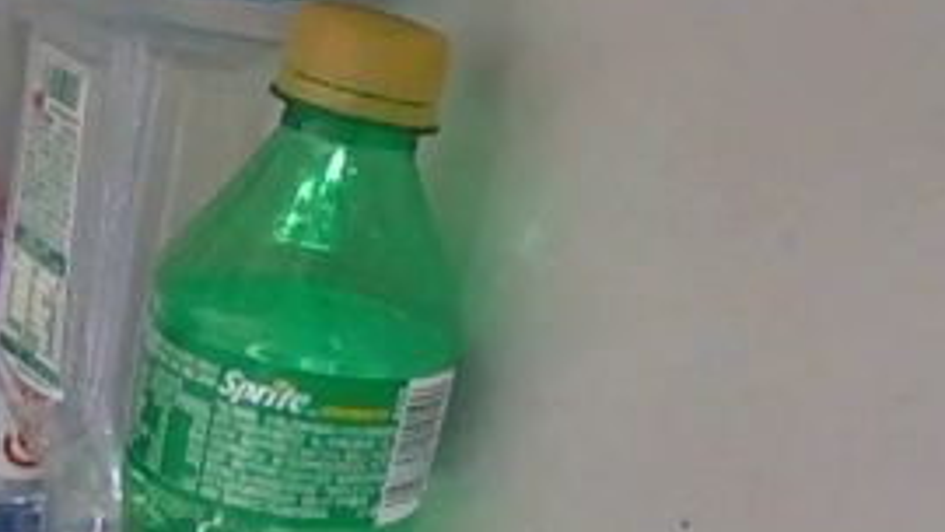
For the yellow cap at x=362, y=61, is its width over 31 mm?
no
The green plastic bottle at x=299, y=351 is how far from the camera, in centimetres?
24.6 cm
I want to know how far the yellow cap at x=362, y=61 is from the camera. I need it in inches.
9.7 in
